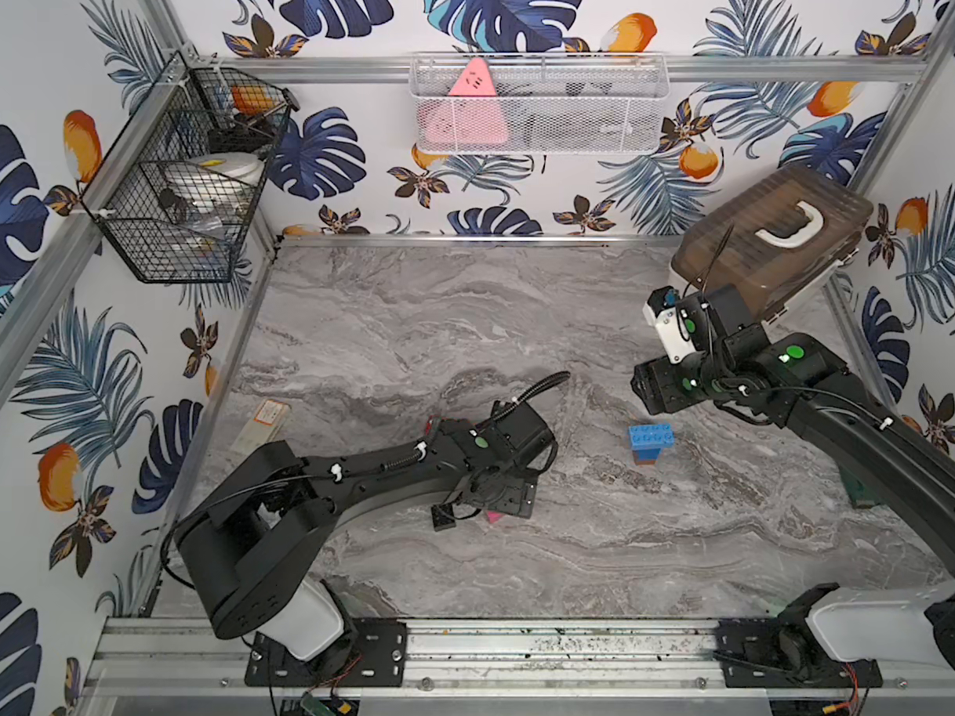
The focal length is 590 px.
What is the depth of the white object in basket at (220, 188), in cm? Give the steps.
Physical size: about 11.0 cm
Endpoints: (181, 188), (260, 188)
Size in pixels = 260 - 181 = 79 px
Distance = focal length * physical size / size in pixels = 590 * 11.0 / 79 = 82.2 cm
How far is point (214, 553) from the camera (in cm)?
45.7
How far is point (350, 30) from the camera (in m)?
0.923
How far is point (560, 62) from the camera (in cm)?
95.1
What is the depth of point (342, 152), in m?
1.118
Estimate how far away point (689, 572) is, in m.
0.829
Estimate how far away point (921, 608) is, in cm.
50.9
